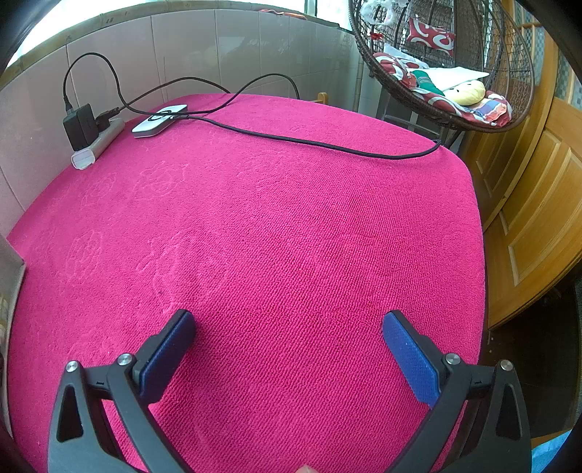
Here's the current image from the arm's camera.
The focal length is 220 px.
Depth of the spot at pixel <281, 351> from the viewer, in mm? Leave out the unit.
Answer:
102
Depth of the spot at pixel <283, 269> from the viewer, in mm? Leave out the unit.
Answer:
130
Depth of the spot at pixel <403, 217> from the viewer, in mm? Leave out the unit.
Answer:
158
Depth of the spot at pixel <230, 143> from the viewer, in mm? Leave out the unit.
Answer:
220
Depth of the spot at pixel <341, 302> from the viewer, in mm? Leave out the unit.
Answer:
118
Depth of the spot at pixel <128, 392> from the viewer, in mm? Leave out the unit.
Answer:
45
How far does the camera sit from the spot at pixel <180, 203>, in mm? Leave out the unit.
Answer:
165
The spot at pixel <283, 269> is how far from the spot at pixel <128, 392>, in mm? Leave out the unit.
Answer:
102
